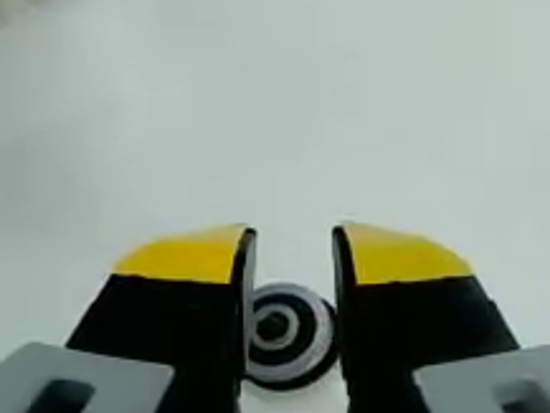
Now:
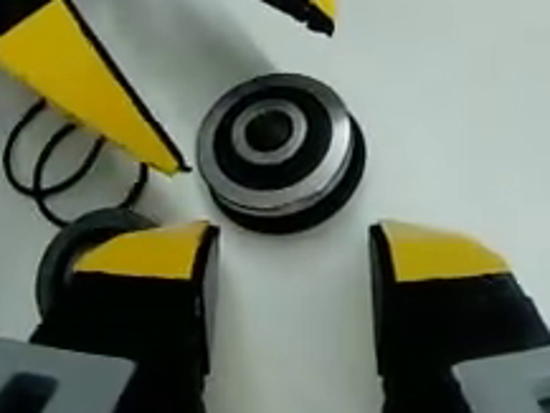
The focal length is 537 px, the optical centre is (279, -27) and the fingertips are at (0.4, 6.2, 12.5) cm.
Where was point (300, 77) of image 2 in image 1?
[289, 286]
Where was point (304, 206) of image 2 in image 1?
[302, 372]
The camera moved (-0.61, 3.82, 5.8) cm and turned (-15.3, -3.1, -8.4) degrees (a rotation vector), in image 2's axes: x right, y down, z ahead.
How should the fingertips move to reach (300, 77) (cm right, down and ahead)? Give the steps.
In image 1: (289, 286)
Lens distortion: too large to triangulate
Estimated depth ≈ 14.3 cm
Right of the camera = (x - centre x) · depth / focal length = (300 - 279) · 14.3 / 537 = 0.6 cm
Down from the camera = (y - centre y) · depth / focal length = (77 - (-27)) · 14.3 / 537 = 2.8 cm
From the fingertips = (right, down, depth) - fingertips = (0.6, 2.8, 14.3) - (0.4, 6.2, 12.5) = (0.2, -3.4, 1.8) cm
Is that point where the fingertips would close? no
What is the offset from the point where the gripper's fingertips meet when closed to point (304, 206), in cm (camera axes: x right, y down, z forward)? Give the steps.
In image 1: (302, 372)
Lens distortion: too large to triangulate
Estimated depth ≈ 12.0 cm
Right of the camera ≈ 0.6 cm
Down from the camera ≈ 5.6 cm
From the fingertips = (right, down, depth) - fingertips = (0.6, 5.6, 12.0) - (0.4, 6.2, 12.5) = (0.2, -0.6, -0.5) cm
Is that point where the fingertips would close? yes
